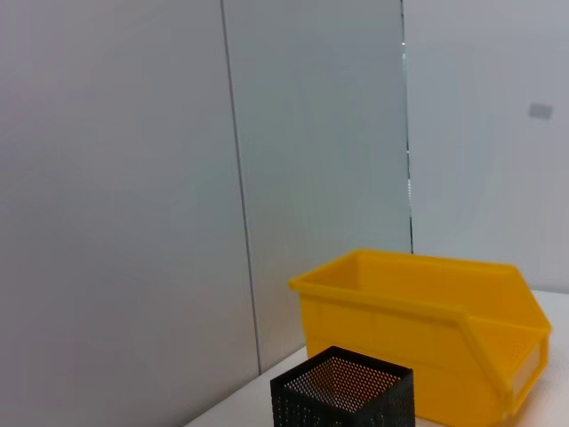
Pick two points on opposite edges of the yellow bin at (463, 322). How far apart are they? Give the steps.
Real span ≈ 23.0 cm
Edges: (304, 326), (547, 352)
Apparent span = sqrt((547 - 304)^2 + (352 - 326)^2) = 244 px
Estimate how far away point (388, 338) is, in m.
0.490
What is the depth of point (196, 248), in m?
0.524
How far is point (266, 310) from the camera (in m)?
0.610
